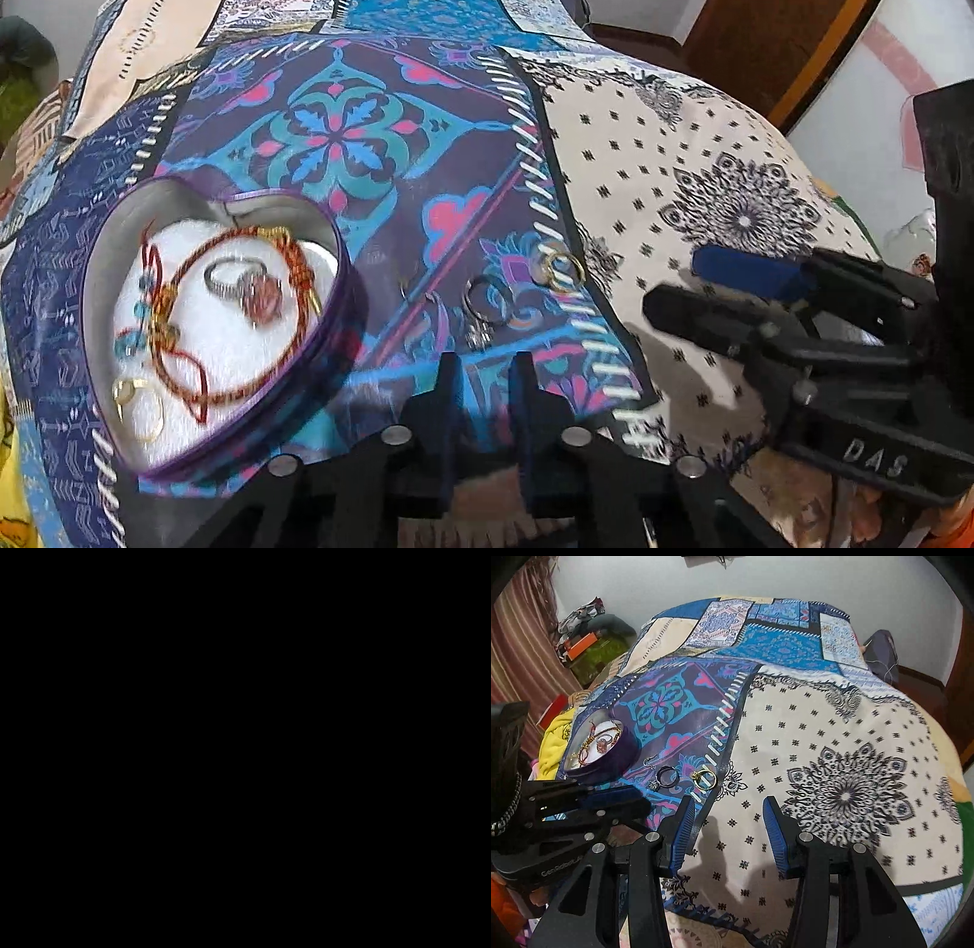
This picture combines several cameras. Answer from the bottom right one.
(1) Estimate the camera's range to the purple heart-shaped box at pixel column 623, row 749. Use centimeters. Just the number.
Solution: 18
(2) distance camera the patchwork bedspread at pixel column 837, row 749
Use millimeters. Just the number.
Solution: 148
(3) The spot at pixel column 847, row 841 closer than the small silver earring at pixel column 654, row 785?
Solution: yep
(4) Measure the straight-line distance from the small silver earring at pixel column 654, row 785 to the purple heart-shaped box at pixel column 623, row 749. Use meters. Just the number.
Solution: 0.05
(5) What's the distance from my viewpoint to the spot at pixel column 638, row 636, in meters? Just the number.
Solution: 0.52
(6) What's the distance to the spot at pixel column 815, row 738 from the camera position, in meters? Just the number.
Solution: 0.16
